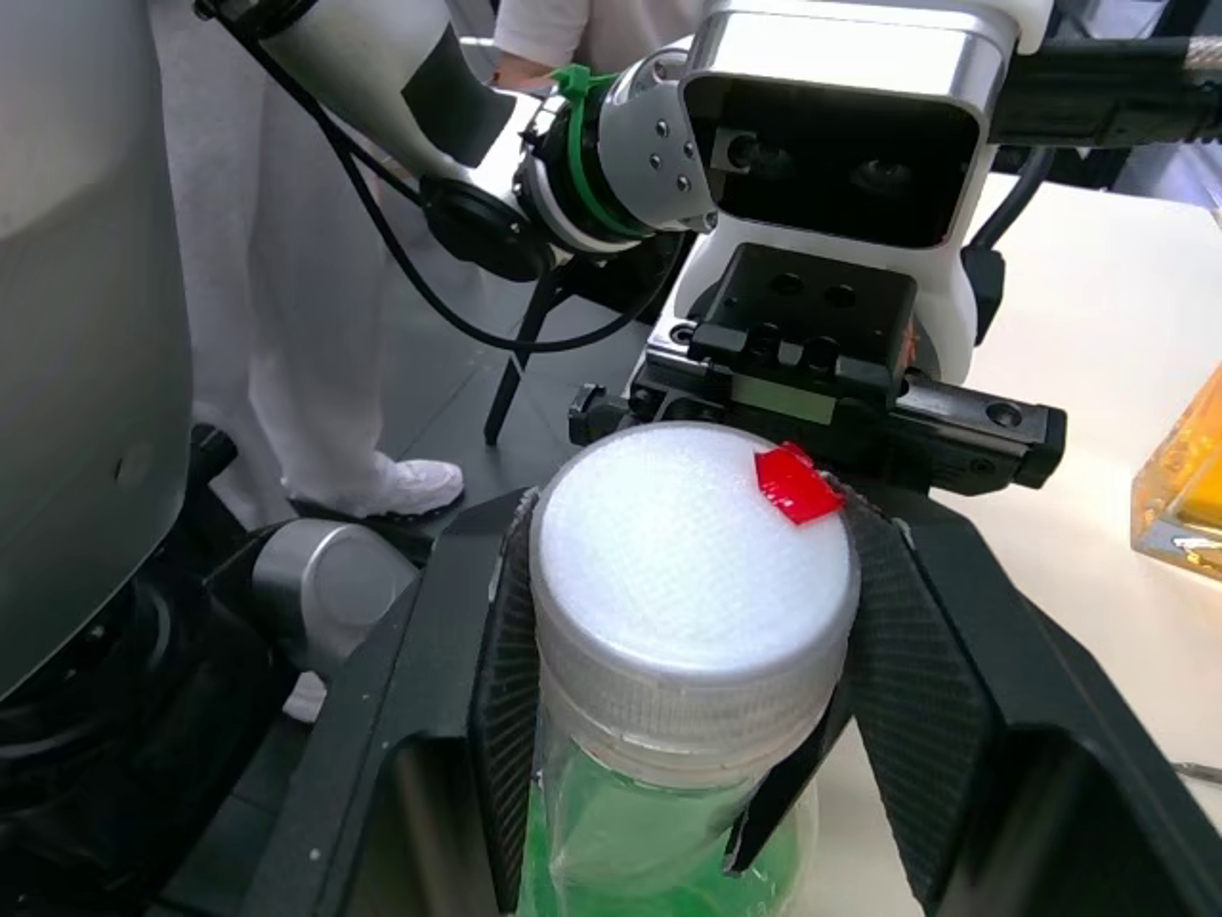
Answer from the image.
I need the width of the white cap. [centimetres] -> 3.4
